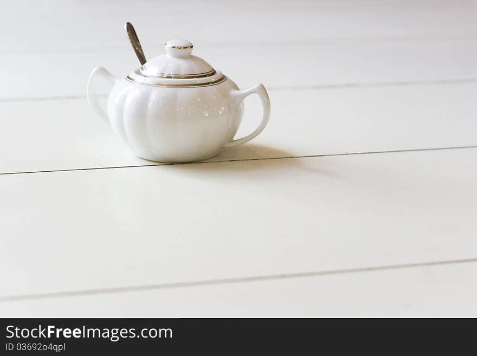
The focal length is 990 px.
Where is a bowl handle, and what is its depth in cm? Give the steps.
Location: (264, 117)
Edges: (244, 143), (259, 84)
Size in pixels = √((259 - 244)² + (143 - 84)²) = 61 px
Actual size ≈ 5.4 cm
Distance from the camera = focal length · actual size / size in pixels = 990 · 5.4 / 61 = 87.6 cm
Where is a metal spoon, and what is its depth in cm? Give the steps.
Location: (135, 43)
Edges: (127, 22), (143, 63)
Size in pixels = √((143 - 127)² + (63 - 22)²) = 44 px
Actual size ≈ 4.1 cm
Distance from the camera = focal length · actual size / size in pixels = 990 · 4.1 / 44 = 92.2 cm
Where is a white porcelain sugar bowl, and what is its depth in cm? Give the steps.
Location: (176, 106)
Edges: (89, 98), (268, 116)
Size in pixels = √((268 - 89)² + (116 - 98)²) = 180 px
Actual size ≈ 15.6 cm
Distance from the camera = focal length · actual size / size in pixels = 990 · 15.6 / 180 = 85.8 cm
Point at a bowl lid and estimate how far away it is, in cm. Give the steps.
Location: (176, 69)
Edges: (126, 77), (219, 71)
Size in pixels = √((219 - 126)² + (77 - 71)²) = 93 px
Actual size ≈ 8.1 cm
Distance from the camera = focal length · actual size / size in pixels = 990 · 8.1 / 93 = 86.2 cm
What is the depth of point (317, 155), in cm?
92.9
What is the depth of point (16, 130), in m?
0.987
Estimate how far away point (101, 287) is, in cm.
69.6
